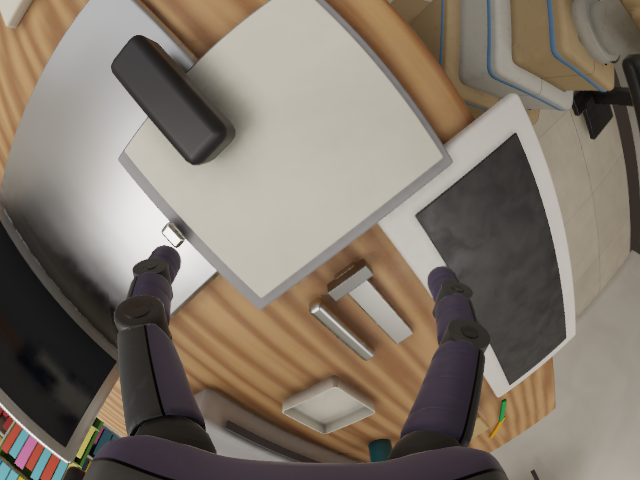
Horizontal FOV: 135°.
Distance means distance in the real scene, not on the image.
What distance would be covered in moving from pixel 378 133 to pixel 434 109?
93 millimetres

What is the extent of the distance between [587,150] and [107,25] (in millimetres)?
2074

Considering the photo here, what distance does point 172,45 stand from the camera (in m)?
0.221

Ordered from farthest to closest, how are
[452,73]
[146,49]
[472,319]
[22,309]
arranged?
[452,73], [22,309], [146,49], [472,319]

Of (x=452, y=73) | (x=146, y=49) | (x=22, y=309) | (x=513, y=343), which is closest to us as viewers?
(x=146, y=49)

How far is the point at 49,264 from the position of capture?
0.316m

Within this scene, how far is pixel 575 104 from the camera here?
32.56 inches

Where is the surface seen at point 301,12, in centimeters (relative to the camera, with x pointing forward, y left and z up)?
(20.7, 1.9, 22.9)

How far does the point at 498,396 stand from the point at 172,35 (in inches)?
35.33

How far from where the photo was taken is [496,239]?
315mm

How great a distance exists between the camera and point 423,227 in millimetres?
306

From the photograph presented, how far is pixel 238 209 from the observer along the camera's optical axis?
0.281m

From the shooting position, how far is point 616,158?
1.011m

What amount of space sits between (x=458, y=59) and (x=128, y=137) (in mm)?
674

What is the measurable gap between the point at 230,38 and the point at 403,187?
0.243 metres

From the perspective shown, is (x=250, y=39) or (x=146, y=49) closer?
(x=146, y=49)

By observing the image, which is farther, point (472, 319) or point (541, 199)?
point (541, 199)

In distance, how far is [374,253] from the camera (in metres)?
0.345

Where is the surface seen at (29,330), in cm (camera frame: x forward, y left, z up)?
(23.5, 46.1, -14.4)

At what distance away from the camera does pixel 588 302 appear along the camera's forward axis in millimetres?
1464

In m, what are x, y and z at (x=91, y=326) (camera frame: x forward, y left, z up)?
(0.356, 0.419, -0.158)

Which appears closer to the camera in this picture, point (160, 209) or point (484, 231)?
point (160, 209)

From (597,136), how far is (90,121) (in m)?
2.028
